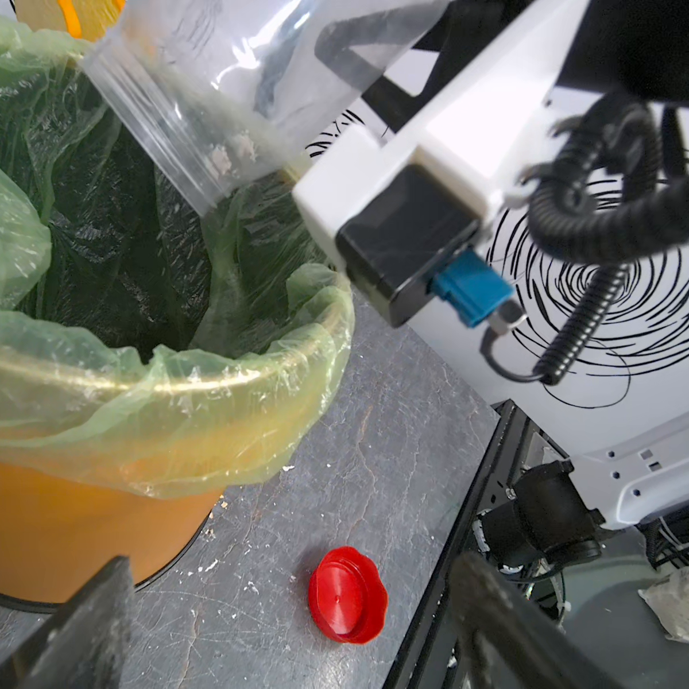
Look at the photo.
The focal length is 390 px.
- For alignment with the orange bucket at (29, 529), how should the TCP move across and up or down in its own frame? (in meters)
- left by 0.126 meters, down by 0.068 meters
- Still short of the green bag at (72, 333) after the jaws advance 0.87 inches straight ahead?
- yes
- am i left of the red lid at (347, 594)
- yes
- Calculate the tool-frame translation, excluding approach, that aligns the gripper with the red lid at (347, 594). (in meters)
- right by 0.054 meters, down by 0.276 meters
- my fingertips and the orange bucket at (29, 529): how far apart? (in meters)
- approximately 0.158 meters
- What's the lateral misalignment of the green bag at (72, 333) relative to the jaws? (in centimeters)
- left by 6.0 centimeters
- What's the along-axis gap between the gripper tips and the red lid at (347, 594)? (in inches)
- approximately 6.6 inches
